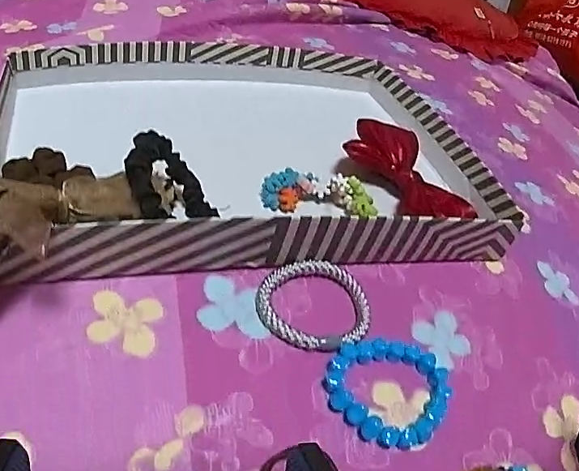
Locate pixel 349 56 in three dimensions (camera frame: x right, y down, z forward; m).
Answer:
(0.063, -0.168, 0.449)

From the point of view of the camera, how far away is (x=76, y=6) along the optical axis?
0.551 m

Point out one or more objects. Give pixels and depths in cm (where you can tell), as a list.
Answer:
- blue bead bracelet (389, 393)
- silver bracelet (312, 304)
- red bow (398, 169): 34.2 cm
- black scrunchie (167, 177)
- striped tray (389, 239): 27.8 cm

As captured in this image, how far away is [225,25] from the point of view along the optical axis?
53.5 cm

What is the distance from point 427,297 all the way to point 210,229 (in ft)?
0.446

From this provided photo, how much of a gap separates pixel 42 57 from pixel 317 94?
0.238 meters

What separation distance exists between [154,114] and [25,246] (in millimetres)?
212

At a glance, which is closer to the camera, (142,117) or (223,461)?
(223,461)

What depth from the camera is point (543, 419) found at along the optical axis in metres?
0.244

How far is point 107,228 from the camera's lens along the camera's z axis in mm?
211

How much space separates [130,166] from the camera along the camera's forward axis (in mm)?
242

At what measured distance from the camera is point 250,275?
0.261 metres

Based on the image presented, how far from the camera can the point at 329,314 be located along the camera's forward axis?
25.6 centimetres

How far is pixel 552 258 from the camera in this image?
36.6 cm

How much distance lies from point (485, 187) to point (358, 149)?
9.8 centimetres

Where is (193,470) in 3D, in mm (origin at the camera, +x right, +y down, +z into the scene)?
(-35, 91, 176)

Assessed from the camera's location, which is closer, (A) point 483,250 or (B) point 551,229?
(A) point 483,250

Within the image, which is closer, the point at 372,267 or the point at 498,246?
the point at 372,267
